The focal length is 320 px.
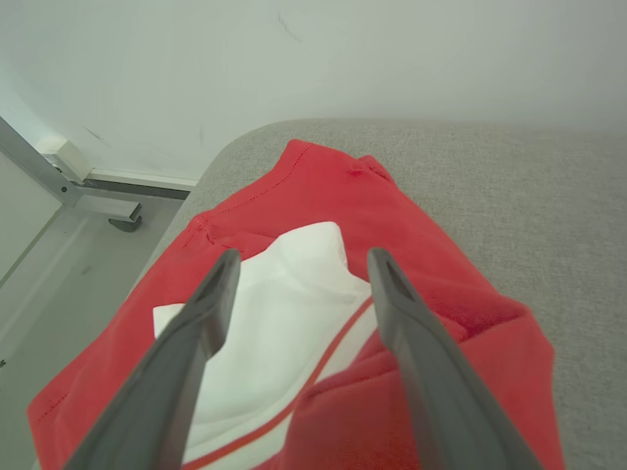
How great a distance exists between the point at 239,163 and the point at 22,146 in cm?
57.2

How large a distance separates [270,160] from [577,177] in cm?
22.8

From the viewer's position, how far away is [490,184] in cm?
22.2

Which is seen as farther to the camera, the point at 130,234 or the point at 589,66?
the point at 130,234

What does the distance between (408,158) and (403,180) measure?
2.7cm

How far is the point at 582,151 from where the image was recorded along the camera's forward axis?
233 millimetres

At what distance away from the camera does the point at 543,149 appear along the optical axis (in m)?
0.24

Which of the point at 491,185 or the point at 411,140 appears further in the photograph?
the point at 411,140

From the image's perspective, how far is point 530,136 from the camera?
0.25 metres

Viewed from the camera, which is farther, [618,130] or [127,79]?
[127,79]

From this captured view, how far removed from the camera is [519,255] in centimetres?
18.4

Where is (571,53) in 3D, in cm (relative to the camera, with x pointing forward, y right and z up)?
(31.8, 25.5, 18.0)

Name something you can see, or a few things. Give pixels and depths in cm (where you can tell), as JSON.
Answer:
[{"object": "wall", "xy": [339, 59], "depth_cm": 38.6}, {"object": "garment", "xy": [456, 294]}]

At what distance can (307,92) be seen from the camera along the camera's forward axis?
432 millimetres

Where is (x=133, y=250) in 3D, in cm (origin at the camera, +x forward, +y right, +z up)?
(72.2, -42.5, -3.6)

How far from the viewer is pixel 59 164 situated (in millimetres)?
680

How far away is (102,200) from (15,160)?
0.17 m

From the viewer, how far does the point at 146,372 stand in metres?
0.06
